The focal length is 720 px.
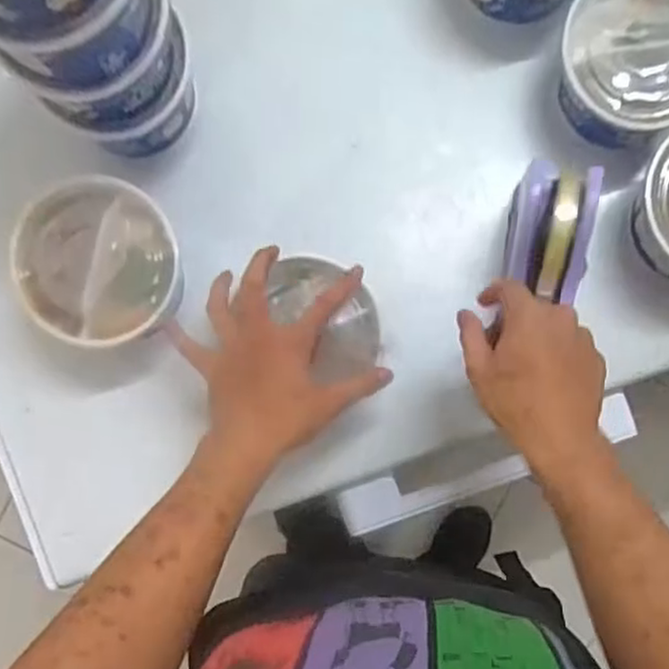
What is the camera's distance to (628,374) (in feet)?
2.153

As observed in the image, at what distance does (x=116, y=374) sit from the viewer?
2.098ft

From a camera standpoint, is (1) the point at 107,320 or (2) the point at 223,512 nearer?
(2) the point at 223,512

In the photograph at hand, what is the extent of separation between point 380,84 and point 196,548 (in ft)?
1.463

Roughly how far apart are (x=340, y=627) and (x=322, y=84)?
1.625 ft

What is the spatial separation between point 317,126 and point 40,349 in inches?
12.15

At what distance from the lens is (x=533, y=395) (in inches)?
17.93

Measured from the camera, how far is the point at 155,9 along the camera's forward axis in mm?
559

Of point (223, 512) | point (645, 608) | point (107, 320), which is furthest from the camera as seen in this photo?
point (107, 320)

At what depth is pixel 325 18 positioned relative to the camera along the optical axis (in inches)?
27.23

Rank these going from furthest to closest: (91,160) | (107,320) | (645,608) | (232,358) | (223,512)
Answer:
(91,160), (107,320), (232,358), (223,512), (645,608)

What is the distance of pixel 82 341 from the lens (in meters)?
0.584

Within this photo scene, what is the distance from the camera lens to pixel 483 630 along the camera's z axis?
34.9 cm

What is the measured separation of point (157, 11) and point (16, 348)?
285 mm

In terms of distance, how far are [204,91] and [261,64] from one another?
55 mm

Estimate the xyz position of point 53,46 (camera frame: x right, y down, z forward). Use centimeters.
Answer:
(-16.8, -16.7, 49.6)

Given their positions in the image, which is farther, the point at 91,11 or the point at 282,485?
the point at 282,485

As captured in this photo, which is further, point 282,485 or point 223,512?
point 282,485

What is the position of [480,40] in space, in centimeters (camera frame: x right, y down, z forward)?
(12.9, -24.4, 67.5)

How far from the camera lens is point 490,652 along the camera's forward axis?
326 millimetres

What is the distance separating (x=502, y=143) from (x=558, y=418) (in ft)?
1.001

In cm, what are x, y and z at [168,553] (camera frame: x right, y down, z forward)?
(-10.1, 13.5, 42.6)

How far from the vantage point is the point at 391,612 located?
14.56 inches
